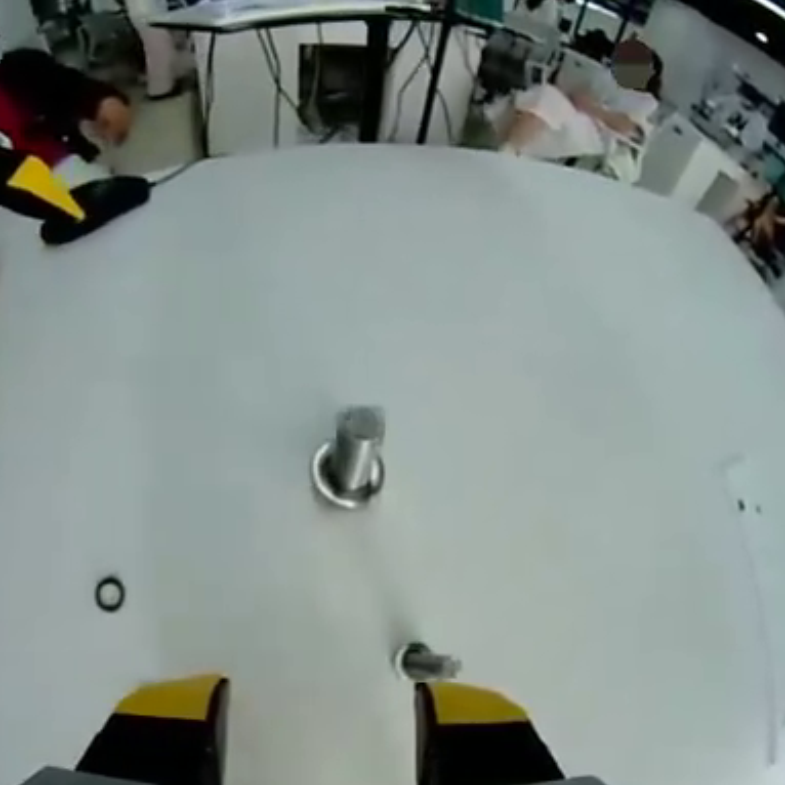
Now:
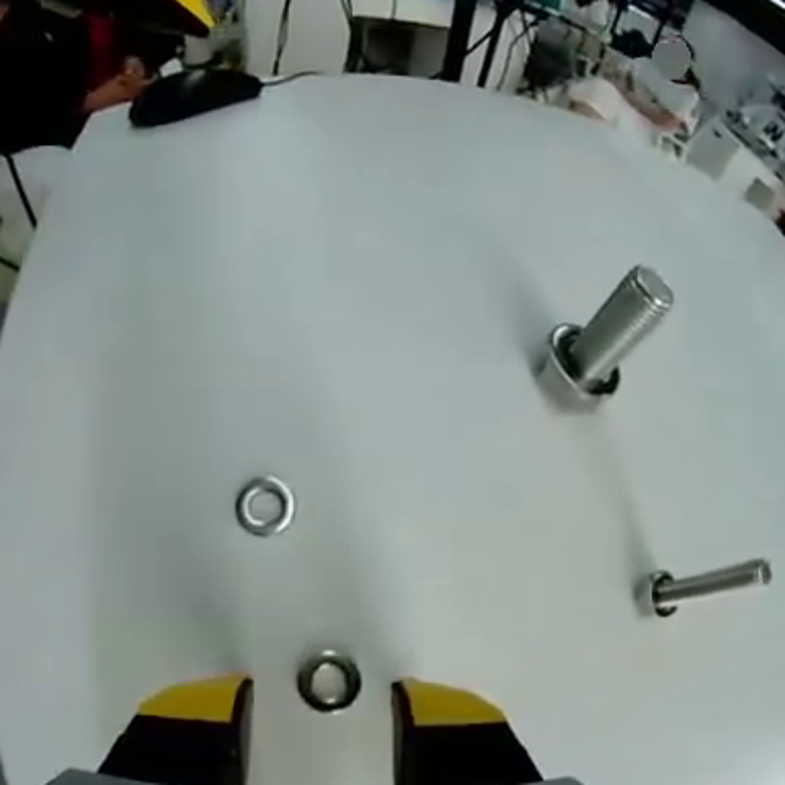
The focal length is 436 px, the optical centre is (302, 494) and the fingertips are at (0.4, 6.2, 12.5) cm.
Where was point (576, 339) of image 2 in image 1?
[336, 458]
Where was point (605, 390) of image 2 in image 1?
[372, 492]
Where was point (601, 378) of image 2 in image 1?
[358, 488]
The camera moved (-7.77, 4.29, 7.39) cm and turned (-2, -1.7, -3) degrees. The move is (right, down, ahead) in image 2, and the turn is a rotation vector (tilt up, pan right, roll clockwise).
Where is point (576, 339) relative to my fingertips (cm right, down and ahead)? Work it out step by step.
Match in image 1: (336, 458)
Lens distortion: too large to triangulate
Depth ~ 13.5 cm
Right of the camera ~ 10.5 cm
Down from the camera ~ -5.9 cm
Offset = (right, down, depth) - fingertips = (10.5, -5.9, 13.5) - (0.4, 6.2, 12.5) = (10.1, -12.1, 1.0) cm
Between the fingers? no
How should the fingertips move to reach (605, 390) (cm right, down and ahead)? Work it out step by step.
Match in image 1: (372, 492)
Lens distortion: too large to triangulate
Depth ~ 13.6 cm
Right of the camera ~ 11.8 cm
Down from the camera ~ -4.1 cm
Offset = (right, down, depth) - fingertips = (11.8, -4.1, 13.6) - (0.4, 6.2, 12.5) = (11.4, -10.3, 1.1) cm
Between the fingers? no
